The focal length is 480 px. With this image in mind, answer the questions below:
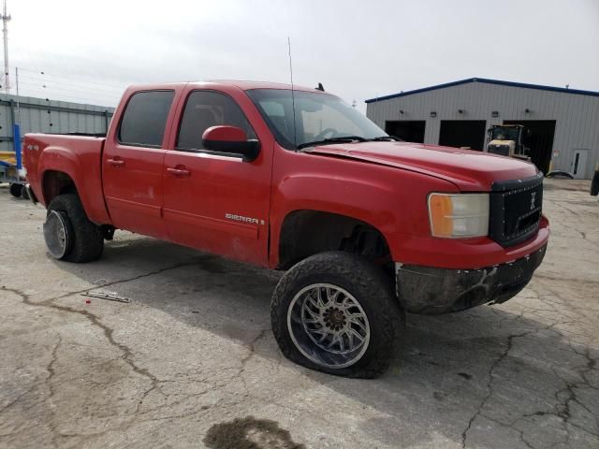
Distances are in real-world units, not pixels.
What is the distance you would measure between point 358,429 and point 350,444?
0.14 meters

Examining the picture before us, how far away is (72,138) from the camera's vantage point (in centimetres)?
505

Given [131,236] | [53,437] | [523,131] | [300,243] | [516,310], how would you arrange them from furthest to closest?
[523,131]
[131,236]
[516,310]
[300,243]
[53,437]

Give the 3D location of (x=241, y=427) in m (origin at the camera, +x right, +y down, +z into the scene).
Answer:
(-0.31, 1.06, 2.51)

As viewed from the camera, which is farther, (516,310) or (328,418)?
(516,310)

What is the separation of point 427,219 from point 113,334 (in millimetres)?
2429

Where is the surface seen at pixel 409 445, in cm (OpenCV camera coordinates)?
(56, 112, 242)

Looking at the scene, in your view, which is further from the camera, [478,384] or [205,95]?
[205,95]

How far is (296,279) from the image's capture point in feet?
10.4

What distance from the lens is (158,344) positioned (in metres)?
3.44

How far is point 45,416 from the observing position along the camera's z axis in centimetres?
254

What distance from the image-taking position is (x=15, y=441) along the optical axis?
234cm

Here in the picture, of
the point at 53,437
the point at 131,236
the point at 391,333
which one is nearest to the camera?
the point at 53,437

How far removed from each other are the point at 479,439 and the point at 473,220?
1182 millimetres

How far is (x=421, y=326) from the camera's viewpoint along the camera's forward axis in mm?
4074

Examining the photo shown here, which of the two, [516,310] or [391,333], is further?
[516,310]

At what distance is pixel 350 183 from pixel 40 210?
26.5 feet

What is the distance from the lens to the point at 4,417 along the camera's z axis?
8.26 feet

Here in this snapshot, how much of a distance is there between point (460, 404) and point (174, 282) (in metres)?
3.08

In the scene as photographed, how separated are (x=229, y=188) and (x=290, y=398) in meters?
1.62

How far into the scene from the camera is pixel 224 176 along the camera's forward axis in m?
3.68

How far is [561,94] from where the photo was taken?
27.2m

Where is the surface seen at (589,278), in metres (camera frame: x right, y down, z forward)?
(3.45, 0.64, 5.71)
